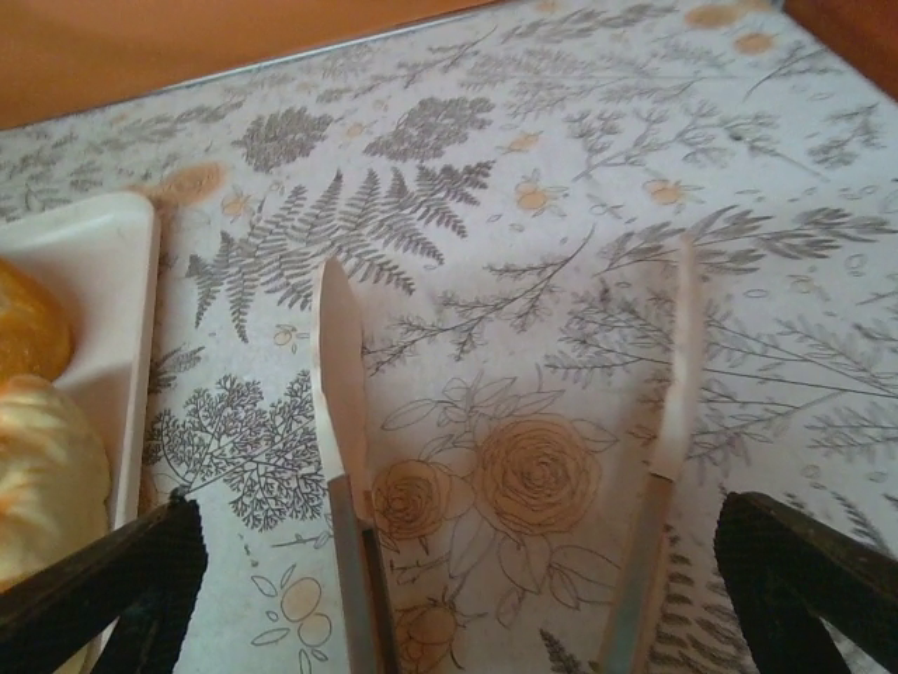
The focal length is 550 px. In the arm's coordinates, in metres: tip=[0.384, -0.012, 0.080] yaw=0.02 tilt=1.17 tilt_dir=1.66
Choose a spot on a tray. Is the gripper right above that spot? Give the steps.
Tray: at (91, 249)
Spot straight below the gripper: (500, 619)
Error right in the picture ≈ -0.193 m
Error up in the picture ≈ 0.172 m
Picture right, in the arm's axes = (cos(yaw), sin(yaw)) = (cos(0.02), sin(0.02)) = (1.000, 0.020)
Picture up, in the arm's axes = (-sin(yaw), cos(yaw)) = (-0.020, 1.000)
Move = error right * picture right + error up * picture up = -0.193 * (1.000, 0.020) + 0.172 * (-0.020, 1.000) = (-0.196, 0.168) m
New position = tip + move = (0.384, -0.012) + (-0.196, 0.168) = (0.188, 0.156) m
Length of the move = sqrt((-0.196)^2 + 0.168^2) = 0.258 m
Lined up (within 0.02 m)? 0.258 >= 0.02, so no
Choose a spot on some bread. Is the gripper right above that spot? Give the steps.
Bread: at (54, 464)
Spot straight below the gripper: (500, 619)
Error right in the picture ≈ -0.128 m
Error up in the picture ≈ 0.040 m
Picture right, in the arm's axes = (cos(yaw), sin(yaw)) = (cos(0.02), sin(0.02)) = (1.000, 0.020)
Picture up, in the arm's axes = (-sin(yaw), cos(yaw)) = (-0.020, 1.000)
Move = error right * picture right + error up * picture up = -0.128 * (1.000, 0.020) + 0.040 * (-0.020, 1.000) = (-0.129, 0.037) m
New position = tip + move = (0.384, -0.012) + (-0.129, 0.037) = (0.255, 0.025) m
Length of the move = sqrt((-0.129)^2 + 0.037^2) = 0.134 m
Lined up (within 0.02 m)? 0.134 >= 0.02, so no
